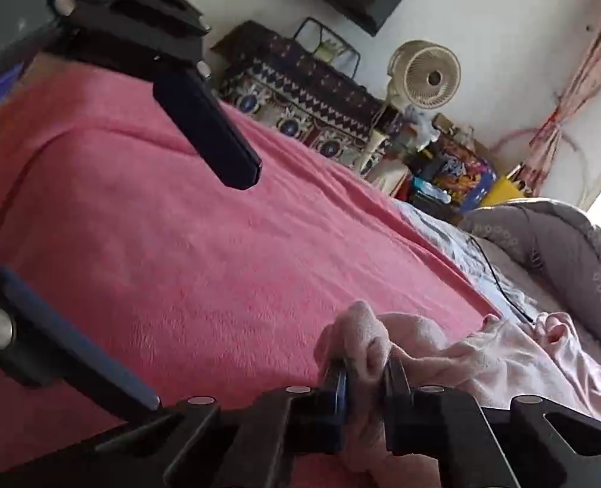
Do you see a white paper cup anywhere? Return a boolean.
false
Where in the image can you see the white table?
white table not found
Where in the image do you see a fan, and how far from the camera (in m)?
(425, 77), 1.52 metres
